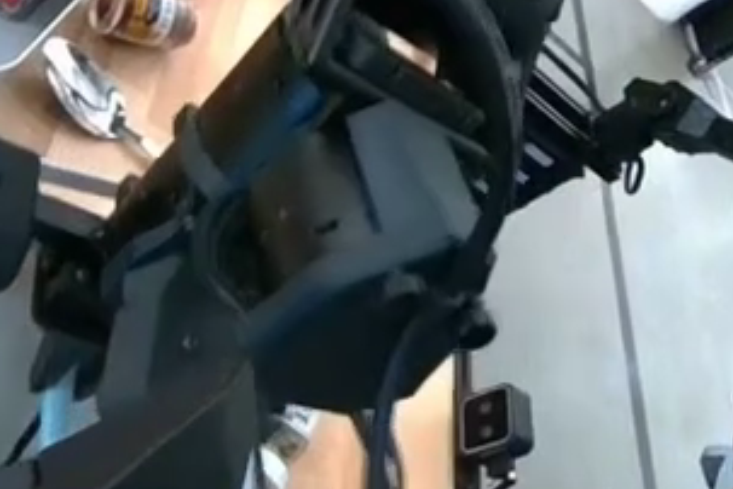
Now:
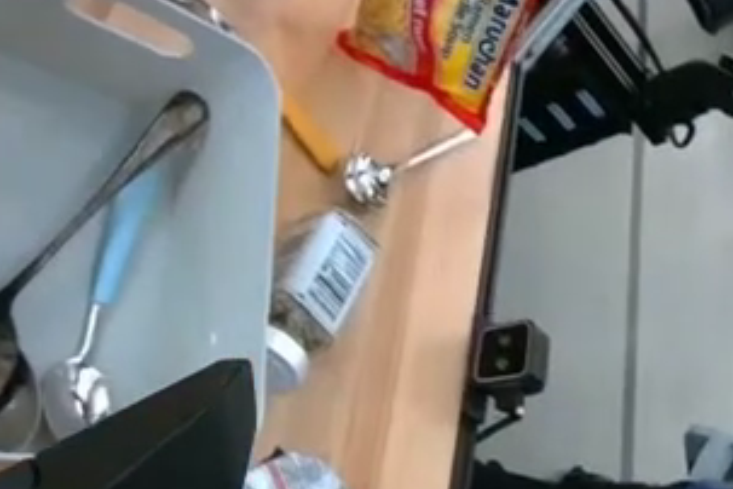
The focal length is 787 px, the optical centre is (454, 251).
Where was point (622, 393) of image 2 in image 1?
[634, 424]
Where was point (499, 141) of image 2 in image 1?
hidden
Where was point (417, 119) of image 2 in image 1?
hidden
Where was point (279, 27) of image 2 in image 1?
hidden
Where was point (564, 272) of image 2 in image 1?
[554, 314]
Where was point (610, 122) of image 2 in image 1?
[562, 168]
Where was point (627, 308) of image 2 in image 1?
[623, 339]
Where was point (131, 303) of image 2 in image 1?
hidden
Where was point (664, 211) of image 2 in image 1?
[642, 237]
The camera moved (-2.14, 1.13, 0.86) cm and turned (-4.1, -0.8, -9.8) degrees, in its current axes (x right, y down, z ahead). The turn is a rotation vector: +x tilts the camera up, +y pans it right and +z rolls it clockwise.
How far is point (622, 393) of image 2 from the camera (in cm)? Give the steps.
Same point in image 1: (634, 424)
Lens distortion: small
Without the rotation = (634, 424) rotated by (4.1, 0.8, 9.8) degrees = (616, 395)
Disparity in x = 616 − 622 = -6 px, too small to triangulate
Depth by eye ≈ 248.6 cm
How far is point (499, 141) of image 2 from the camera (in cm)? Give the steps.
Same point in image 1: hidden, so can't triangulate
Depth by eye ≈ 68.4 cm
